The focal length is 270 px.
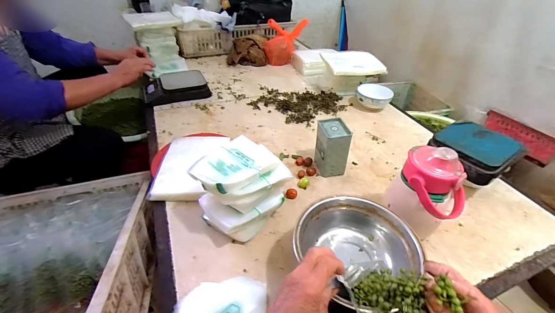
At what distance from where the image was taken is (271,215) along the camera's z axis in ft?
1.866

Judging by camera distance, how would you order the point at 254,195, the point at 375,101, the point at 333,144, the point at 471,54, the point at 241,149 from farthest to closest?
the point at 471,54
the point at 375,101
the point at 333,144
the point at 241,149
the point at 254,195

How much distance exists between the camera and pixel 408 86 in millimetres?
1589

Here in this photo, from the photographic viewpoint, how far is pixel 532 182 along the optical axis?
1200 mm

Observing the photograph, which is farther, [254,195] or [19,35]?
[19,35]

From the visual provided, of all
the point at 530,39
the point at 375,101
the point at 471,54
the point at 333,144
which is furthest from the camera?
the point at 471,54

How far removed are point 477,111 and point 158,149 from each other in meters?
1.393

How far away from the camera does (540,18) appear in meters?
1.056

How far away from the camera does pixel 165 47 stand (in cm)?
122.5

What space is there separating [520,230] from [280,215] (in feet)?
1.664

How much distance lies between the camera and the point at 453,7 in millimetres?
1290

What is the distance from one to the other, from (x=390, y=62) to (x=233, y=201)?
1.533 meters

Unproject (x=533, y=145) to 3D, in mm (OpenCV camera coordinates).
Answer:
(1042, -43, 1105)

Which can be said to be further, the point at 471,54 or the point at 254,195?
the point at 471,54

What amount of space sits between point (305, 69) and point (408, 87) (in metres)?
0.783

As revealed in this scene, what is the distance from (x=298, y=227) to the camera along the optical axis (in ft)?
1.402

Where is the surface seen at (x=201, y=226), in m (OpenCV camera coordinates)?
(-0.153, 0.140, 0.543)

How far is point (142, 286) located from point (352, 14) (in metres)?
1.838

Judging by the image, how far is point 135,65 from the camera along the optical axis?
0.854m

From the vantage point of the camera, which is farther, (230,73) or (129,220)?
(230,73)

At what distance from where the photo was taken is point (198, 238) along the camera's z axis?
20.56 inches

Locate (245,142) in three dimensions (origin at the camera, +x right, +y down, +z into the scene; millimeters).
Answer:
(-66, -29, 557)

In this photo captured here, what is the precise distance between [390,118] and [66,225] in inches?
37.27
